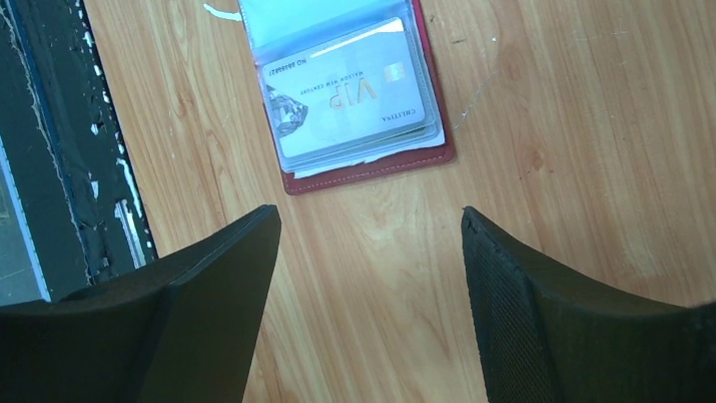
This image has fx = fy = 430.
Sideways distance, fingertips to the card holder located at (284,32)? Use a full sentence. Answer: Measured left/right from the fingertips, the card holder located at (284,32) sits 49 millimetres to the left.
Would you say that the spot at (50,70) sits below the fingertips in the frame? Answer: No.
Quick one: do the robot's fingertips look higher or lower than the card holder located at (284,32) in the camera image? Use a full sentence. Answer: The robot's fingertips are lower in the camera image.
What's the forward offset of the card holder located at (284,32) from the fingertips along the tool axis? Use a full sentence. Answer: The gripper's remaining advance to be level with the card holder located at (284,32) is 125 millimetres.
